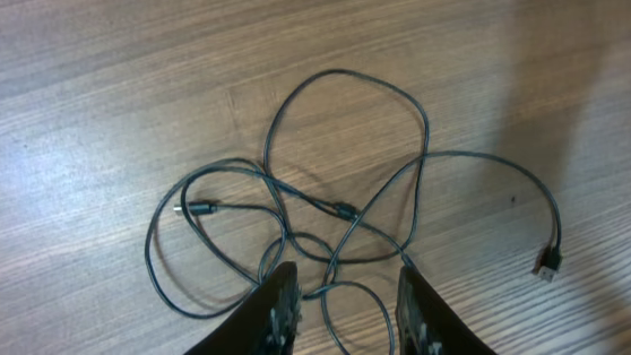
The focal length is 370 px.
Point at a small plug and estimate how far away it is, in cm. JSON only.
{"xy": [551, 259], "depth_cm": 35.8}
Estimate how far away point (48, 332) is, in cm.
28.1
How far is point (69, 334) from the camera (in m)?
0.284
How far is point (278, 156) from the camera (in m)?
0.318
